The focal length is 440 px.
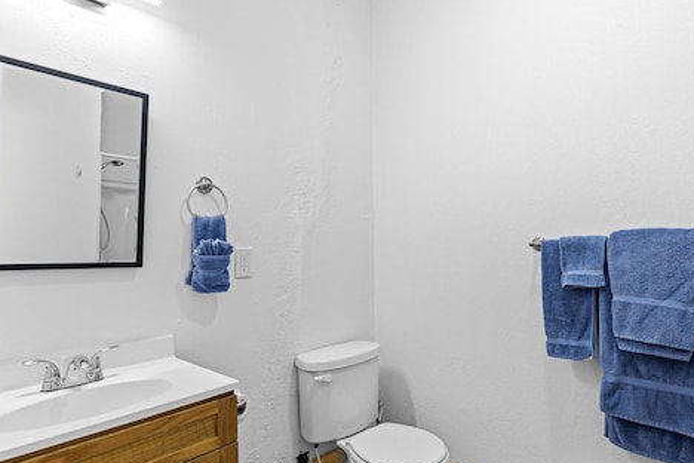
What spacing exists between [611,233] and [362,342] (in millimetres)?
1261

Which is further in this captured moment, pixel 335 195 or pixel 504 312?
pixel 335 195

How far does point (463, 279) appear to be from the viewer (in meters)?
1.97

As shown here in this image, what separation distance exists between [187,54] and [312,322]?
3.99 ft

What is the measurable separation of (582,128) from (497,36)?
582mm

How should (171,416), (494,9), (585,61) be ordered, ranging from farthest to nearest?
1. (494,9)
2. (585,61)
3. (171,416)

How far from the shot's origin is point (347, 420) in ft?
6.31

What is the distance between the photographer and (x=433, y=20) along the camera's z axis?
7.07 feet

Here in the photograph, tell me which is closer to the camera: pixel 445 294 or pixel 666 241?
pixel 666 241

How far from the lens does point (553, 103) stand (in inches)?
67.1

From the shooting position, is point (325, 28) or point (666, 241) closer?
point (666, 241)

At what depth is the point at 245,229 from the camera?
188 cm

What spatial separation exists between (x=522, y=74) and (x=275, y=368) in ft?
5.38

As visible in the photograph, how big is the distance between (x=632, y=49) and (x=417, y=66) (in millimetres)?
989

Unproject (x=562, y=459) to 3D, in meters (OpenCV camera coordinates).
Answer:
(0.85, 0.89, 1.60)

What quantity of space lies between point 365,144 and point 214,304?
115cm

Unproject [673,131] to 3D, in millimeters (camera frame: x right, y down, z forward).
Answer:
(1110, -339, 1398)

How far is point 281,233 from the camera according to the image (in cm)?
199

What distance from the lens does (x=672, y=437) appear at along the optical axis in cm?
128

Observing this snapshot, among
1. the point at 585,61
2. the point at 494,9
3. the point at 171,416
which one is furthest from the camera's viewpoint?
the point at 494,9

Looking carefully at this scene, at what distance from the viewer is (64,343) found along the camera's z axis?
1442 millimetres

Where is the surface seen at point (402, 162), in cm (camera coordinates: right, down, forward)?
(29, -35, 226)

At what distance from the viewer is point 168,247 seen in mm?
1668
